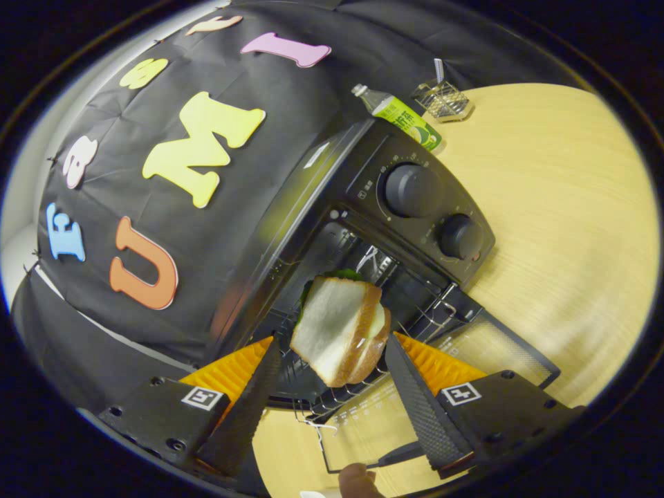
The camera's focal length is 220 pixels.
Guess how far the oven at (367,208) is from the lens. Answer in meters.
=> about 0.125 m
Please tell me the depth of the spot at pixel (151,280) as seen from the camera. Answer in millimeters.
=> about 523 mm
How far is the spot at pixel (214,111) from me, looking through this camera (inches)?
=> about 18.0 in
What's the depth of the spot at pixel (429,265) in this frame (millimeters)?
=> about 156 mm
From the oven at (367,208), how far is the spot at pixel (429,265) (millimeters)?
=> about 74 mm
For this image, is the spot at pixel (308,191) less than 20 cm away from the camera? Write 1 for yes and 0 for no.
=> 1
